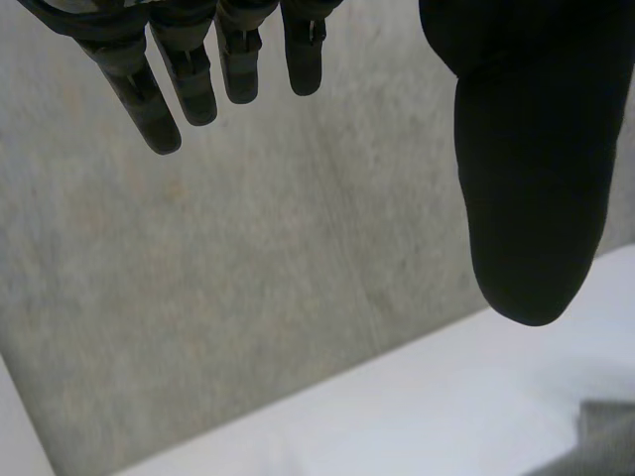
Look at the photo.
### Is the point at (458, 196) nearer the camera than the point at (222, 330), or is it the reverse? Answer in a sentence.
When the point at (458, 196) and the point at (222, 330) are compared by distance to the camera, the closer is the point at (222, 330).

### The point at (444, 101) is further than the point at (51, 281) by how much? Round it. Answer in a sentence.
The depth gap between the point at (51, 281) and the farther point at (444, 101) is 6 in.

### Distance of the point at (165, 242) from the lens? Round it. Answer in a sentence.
The z-distance from the camera to the point at (165, 242) is 25 in.

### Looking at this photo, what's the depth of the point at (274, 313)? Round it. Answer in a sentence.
Along the camera's viewing axis, the point at (274, 313) is 27 in out.

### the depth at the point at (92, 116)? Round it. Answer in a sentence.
The range from the camera to the point at (92, 116) is 24 in.

